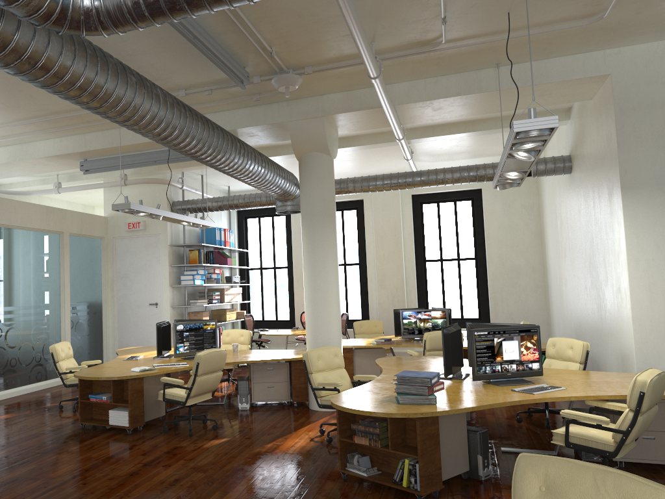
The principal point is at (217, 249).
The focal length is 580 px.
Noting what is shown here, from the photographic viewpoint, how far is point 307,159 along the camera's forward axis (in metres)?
8.43

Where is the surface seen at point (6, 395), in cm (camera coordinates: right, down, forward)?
(-365, 253, 998)

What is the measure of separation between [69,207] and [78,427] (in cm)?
998

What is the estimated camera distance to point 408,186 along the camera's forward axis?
10.3m

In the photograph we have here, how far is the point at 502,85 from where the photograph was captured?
7210 mm

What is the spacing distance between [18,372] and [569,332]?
9965mm

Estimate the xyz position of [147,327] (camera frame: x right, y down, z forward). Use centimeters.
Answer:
(-153, 171, 1268)

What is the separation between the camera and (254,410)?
8.30 meters

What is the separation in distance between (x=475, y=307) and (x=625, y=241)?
49.0ft

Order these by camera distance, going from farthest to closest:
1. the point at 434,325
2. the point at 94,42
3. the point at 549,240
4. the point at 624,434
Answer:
the point at 549,240, the point at 434,325, the point at 94,42, the point at 624,434

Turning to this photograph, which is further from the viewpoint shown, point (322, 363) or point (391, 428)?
point (322, 363)

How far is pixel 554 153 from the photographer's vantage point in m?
10.8

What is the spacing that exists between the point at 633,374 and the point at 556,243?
590 centimetres

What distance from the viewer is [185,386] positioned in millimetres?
7526

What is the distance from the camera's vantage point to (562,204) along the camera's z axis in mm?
10368

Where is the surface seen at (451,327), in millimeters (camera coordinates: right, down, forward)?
(2532, 846, 6225)

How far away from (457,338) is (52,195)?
11.9 meters

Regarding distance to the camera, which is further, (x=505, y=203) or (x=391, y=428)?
(x=505, y=203)

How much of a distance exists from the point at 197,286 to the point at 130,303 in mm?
1761

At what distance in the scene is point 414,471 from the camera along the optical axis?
4629 mm

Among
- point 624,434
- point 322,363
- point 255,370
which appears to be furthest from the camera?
point 255,370

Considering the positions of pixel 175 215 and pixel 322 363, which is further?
pixel 175 215

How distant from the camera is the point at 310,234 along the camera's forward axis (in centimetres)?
836
